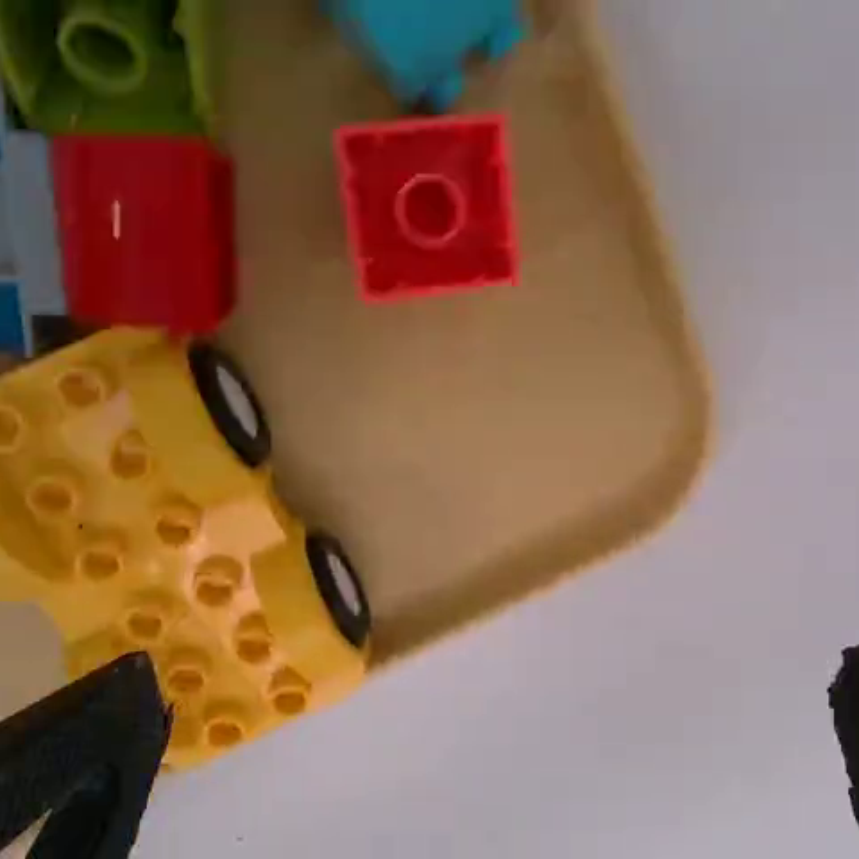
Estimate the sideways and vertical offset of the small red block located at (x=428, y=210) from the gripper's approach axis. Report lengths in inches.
0.5 inches left, then 2.1 inches up.

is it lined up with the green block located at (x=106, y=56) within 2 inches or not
nope

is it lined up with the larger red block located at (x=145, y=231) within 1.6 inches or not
nope

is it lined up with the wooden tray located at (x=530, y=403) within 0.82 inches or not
yep

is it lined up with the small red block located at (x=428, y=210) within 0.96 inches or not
nope

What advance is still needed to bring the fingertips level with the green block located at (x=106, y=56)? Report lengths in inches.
2.6 inches forward.

